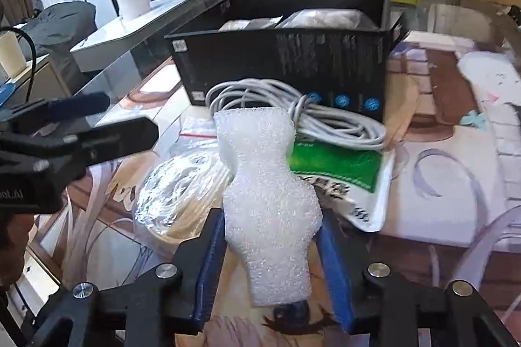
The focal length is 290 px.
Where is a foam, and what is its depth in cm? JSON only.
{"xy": [271, 210], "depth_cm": 10.9}
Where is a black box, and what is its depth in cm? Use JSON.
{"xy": [341, 66], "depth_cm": 17.8}
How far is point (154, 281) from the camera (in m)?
0.070
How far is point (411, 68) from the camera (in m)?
0.249
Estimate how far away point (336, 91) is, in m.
0.194
